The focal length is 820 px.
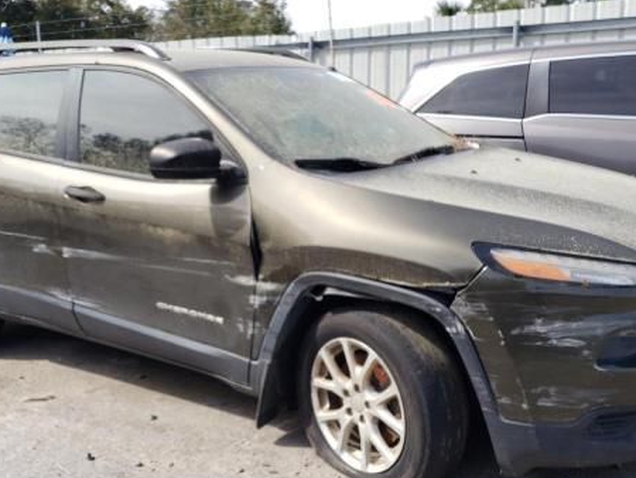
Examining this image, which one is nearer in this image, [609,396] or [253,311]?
[609,396]

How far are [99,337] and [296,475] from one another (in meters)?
1.31

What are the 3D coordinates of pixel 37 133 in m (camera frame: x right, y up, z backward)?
(-1.44, 0.54, -4.19)

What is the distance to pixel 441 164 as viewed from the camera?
3705mm

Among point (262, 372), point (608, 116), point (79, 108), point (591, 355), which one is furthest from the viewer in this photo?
point (608, 116)

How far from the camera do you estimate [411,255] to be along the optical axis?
290 centimetres

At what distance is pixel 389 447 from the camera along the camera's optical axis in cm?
312

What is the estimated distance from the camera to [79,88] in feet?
13.2

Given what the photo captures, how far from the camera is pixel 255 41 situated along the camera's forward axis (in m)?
12.8

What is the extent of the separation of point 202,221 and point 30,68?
1.62 meters

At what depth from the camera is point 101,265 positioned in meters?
3.85

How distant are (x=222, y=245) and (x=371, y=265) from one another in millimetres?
711

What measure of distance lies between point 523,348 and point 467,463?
817 mm

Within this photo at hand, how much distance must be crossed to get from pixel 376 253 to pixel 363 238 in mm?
81

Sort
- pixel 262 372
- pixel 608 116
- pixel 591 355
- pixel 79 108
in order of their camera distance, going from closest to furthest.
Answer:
pixel 591 355 < pixel 262 372 < pixel 79 108 < pixel 608 116

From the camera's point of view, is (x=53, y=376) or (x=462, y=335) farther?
(x=53, y=376)

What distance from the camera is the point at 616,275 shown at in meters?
2.75

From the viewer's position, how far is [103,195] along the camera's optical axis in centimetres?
378

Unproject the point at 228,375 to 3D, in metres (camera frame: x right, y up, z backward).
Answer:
(-0.39, -0.59, -3.51)

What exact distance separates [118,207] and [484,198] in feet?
5.42

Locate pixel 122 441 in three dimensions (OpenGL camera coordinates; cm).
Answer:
(-88, -91, -364)

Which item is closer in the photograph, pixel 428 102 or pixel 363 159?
pixel 363 159

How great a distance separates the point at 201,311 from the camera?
3527 millimetres
